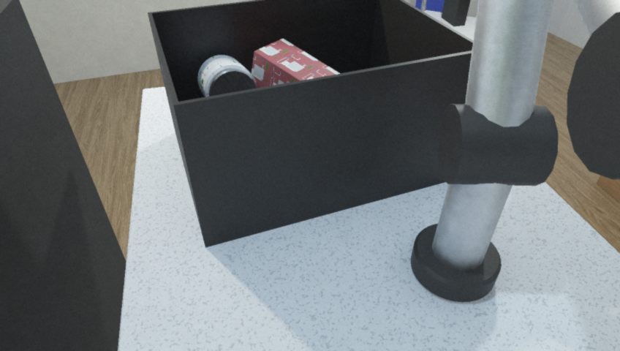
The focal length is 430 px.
(1) Does the spot at column 539, row 171 appear closer to the camera than the spot at column 212, row 321 in this picture?
Options: No | Yes
Solution: Yes
(2) What's the camera's distance to the spot at column 368, row 195?
Options: 644 millimeters | 1569 millimeters | 1005 millimeters
Solution: 644 millimeters
(3) I want to know how far the spot at column 169, row 252 is from the camera.
Options: 269 millimeters | 579 millimeters
Solution: 579 millimeters
(4) I need to know which of the spot at column 86, row 255 and the spot at column 324, row 82 is farther from the camera.
Options: the spot at column 324, row 82 | the spot at column 86, row 255
Solution: the spot at column 86, row 255
(5) Compute the depth of the spot at column 360, row 166 in camera coordinates.
Options: 365 millimeters | 600 millimeters
Solution: 600 millimeters
(6) how far apart the spot at column 212, row 321 and the spot at column 86, row 255
Options: 133 millimeters | 273 millimeters | 563 millimeters
Solution: 563 millimeters
(7) What's the spatial distance between the spot at column 539, row 171 and the spot at column 368, row 195?
Options: 436 millimeters | 274 millimeters | 693 millimeters | 1104 millimeters
Solution: 274 millimeters
(8) What's the straight distance from the spot at column 169, row 252 over to the spot at column 360, row 166?
Options: 284 millimeters | 160 millimeters
Solution: 284 millimeters
